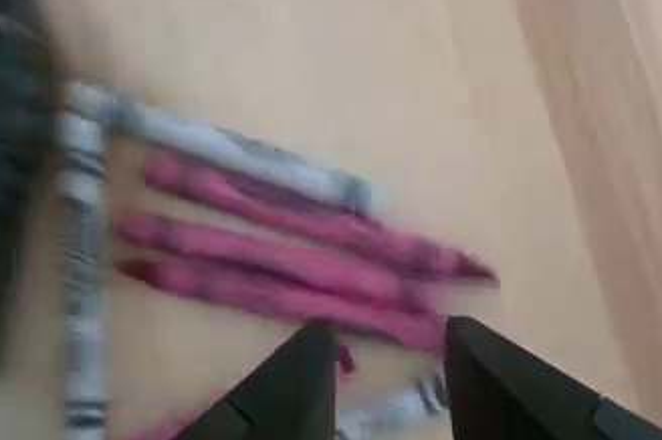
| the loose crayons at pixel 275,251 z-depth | 16.0 centimeters |
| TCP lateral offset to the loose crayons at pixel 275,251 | 2.6 centimeters left |
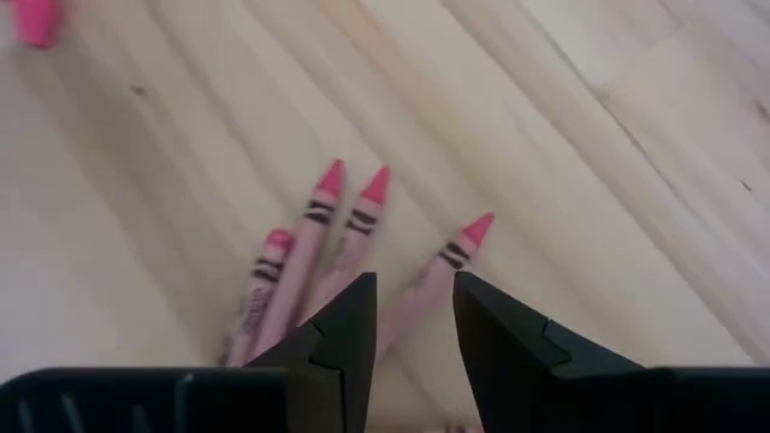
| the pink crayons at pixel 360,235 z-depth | 13.3 centimeters |
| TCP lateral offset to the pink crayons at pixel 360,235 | 1.9 centimeters left |
